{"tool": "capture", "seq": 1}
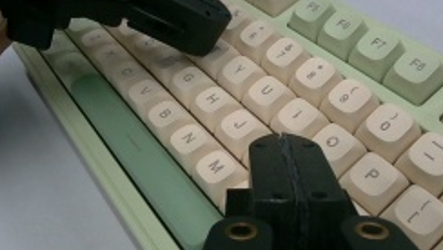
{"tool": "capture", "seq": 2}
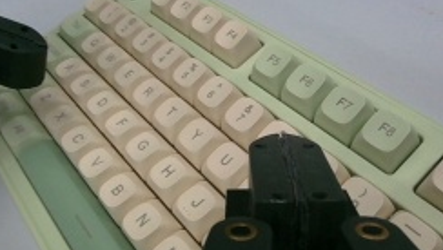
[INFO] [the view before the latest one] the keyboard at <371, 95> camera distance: 0.15 m.
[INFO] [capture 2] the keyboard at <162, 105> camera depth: 0.18 m.
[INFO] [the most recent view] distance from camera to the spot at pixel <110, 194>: 0.16 m.
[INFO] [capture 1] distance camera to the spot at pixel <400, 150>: 0.13 m.
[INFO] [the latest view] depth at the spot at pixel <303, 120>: 0.16 m.
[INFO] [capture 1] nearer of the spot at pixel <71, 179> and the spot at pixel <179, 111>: The spot at pixel <179, 111>.
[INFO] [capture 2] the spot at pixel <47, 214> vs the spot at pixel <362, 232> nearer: The spot at pixel <362, 232>.
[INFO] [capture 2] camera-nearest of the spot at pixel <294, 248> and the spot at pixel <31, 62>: The spot at pixel <294, 248>.
